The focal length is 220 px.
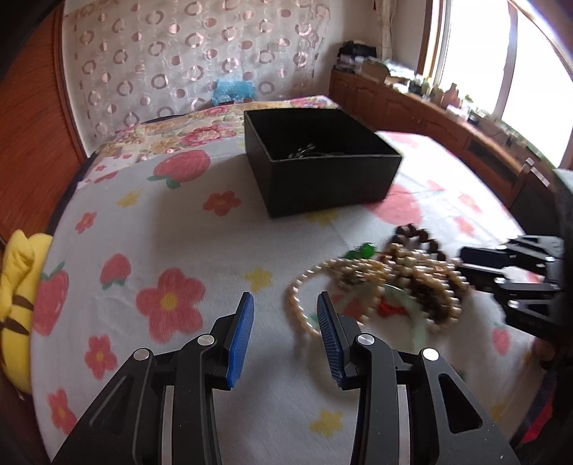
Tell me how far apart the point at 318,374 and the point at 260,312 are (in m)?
0.054

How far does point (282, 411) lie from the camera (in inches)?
3.84

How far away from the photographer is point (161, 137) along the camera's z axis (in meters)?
0.908

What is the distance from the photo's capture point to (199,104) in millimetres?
1571

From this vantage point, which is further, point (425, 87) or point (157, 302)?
point (425, 87)

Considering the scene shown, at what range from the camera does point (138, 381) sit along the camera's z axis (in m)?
0.050

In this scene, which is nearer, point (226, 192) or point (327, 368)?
point (327, 368)

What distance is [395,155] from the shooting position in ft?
0.594

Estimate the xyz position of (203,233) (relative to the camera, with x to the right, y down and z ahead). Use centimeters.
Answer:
(-6.9, -0.8, 17.6)

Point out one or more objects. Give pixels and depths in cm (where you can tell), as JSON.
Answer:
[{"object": "open black box", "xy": [315, 161], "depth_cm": 15.2}, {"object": "yellow plush toy", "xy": [18, 293]}, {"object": "wooden cabinet", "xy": [429, 118], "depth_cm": 101.4}]

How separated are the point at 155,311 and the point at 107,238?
0.106 m

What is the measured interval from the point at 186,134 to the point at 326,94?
165.3 centimetres

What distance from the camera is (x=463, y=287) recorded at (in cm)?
13.1

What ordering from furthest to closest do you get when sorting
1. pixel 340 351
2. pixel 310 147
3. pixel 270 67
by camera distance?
pixel 270 67 > pixel 310 147 > pixel 340 351

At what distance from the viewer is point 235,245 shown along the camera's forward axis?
6.66 inches

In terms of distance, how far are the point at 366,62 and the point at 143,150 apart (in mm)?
1759

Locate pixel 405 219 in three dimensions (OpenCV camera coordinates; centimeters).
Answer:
(12.1, -2.4, 20.0)

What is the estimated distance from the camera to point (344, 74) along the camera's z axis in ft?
5.087
